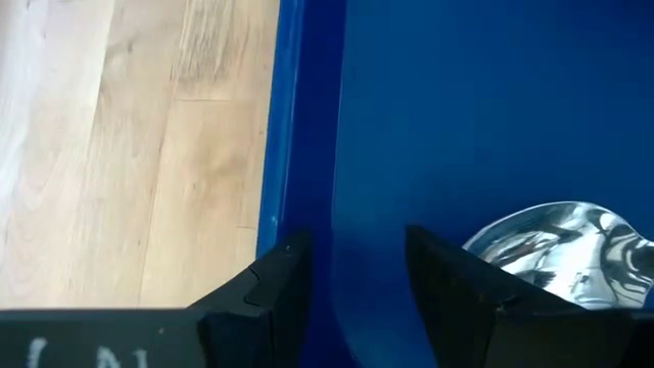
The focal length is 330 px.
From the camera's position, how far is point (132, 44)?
0.166 meters

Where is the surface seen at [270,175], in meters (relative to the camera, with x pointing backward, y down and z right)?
(-0.117, -0.004, -0.021)

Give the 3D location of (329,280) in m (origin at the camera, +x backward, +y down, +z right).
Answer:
(-0.126, 0.035, 0.000)

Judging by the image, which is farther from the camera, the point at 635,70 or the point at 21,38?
the point at 21,38

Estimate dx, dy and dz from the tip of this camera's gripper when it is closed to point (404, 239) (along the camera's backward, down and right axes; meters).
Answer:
(-0.012, 0.000, 0.017)

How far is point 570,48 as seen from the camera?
0.115 m

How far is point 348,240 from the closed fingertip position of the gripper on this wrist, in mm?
16

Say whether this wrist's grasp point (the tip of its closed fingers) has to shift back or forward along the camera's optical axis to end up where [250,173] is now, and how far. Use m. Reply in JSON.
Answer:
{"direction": "forward", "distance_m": 0.032}

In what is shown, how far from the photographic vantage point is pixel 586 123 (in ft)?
0.365

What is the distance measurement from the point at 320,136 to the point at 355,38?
0.045 metres

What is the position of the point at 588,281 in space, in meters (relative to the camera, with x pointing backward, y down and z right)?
(-0.105, 0.030, 0.083)

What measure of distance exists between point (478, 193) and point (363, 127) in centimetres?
4.9

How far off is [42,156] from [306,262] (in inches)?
6.78

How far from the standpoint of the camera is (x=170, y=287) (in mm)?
145

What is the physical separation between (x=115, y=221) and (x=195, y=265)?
0.049 m

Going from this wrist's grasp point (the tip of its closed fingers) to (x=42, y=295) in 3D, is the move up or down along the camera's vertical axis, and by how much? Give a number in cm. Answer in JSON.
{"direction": "down", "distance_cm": 3.5}

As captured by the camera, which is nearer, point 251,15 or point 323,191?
point 323,191

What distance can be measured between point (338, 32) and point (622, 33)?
3.94 inches

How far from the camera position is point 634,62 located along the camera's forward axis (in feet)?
0.361

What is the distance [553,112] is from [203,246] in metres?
0.145

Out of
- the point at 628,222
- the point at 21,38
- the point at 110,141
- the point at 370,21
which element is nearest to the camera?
the point at 628,222

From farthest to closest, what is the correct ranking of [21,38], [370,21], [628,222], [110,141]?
[21,38], [110,141], [370,21], [628,222]

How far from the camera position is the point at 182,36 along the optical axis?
0.159 metres

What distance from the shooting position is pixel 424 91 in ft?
0.414

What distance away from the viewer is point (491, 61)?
0.121m

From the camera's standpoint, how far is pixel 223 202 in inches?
5.64

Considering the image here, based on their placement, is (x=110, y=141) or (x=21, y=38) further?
(x=21, y=38)
